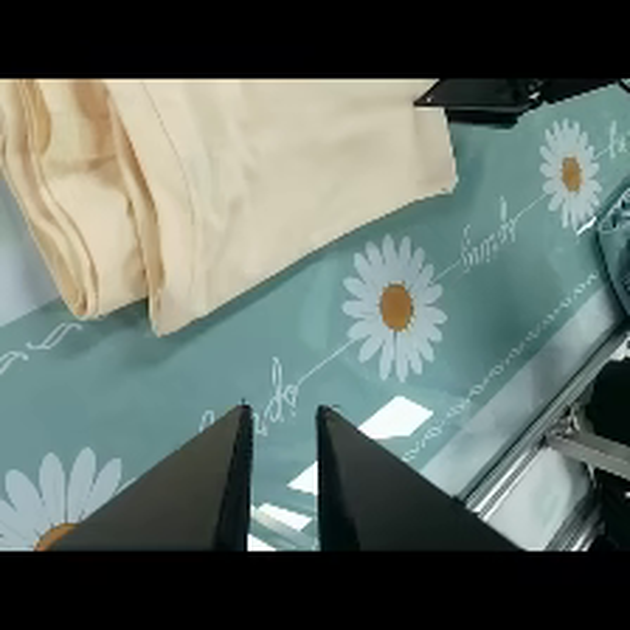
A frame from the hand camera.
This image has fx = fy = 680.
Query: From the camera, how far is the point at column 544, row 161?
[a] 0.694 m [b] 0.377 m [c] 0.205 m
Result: a
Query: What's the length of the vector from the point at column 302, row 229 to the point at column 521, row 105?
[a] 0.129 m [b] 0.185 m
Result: b
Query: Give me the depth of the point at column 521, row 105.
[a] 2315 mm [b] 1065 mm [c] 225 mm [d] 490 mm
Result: d
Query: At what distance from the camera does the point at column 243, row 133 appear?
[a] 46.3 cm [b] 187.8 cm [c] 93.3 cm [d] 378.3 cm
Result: a
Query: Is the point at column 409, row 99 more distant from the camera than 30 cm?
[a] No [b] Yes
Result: b
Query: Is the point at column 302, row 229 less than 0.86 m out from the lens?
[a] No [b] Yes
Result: b
